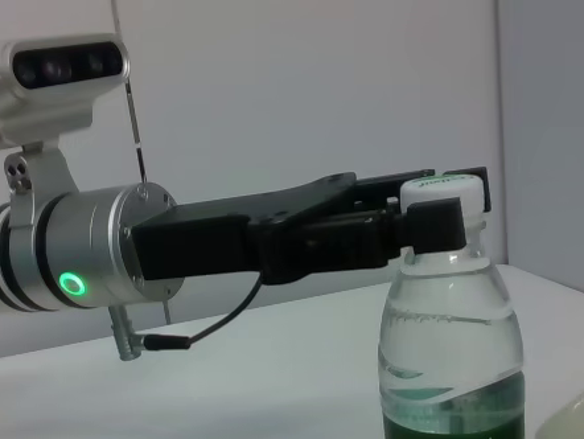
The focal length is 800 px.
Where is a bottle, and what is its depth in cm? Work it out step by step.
Pixel: (449, 349)
Edges: (384, 413), (524, 411)
Apparent size = √((524 - 384)² + (413 - 411)²) = 140 px
Actual size ≈ 5.7 cm
Distance = focal length · actual size / apparent size = 800 · 5.7 / 140 = 32.6 cm
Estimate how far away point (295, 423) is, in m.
0.530
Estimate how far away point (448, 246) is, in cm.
30.4
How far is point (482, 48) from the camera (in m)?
0.771
